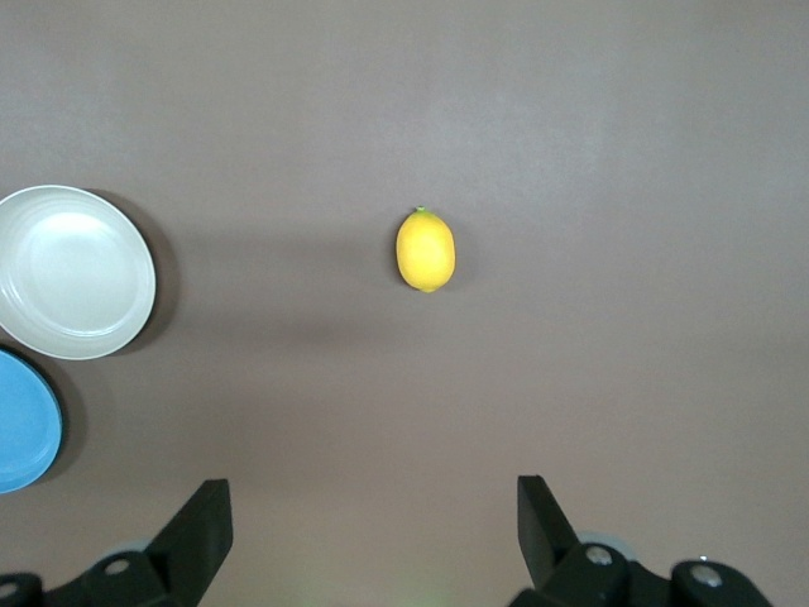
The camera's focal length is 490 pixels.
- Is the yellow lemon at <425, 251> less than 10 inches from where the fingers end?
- no
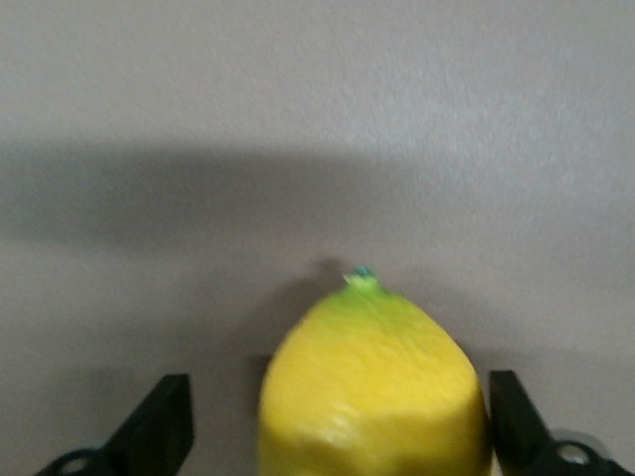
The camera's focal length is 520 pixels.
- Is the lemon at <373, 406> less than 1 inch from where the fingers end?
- no
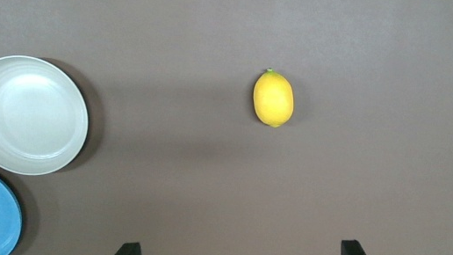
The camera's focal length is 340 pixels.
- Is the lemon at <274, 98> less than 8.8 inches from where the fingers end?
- no
